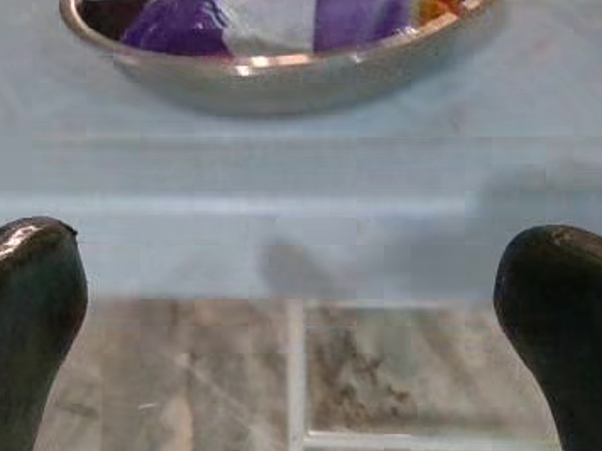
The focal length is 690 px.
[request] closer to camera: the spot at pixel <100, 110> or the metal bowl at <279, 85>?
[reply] metal bowl at <279, 85>
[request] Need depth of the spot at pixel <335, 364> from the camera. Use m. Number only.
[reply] 1.002
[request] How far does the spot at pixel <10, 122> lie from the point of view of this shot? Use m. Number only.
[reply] 0.236
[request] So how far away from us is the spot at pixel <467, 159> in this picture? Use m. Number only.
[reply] 0.202
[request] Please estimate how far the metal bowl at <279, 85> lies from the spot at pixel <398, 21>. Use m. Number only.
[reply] 0.055
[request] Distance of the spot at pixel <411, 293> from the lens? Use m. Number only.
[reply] 0.199
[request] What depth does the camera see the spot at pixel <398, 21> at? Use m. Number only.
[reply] 0.226
